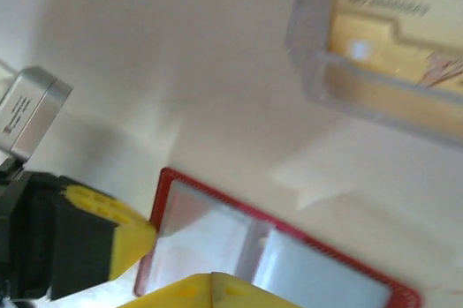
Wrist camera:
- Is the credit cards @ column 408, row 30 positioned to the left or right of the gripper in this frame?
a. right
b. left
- a
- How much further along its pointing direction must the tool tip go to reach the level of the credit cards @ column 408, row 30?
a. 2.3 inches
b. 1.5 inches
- a
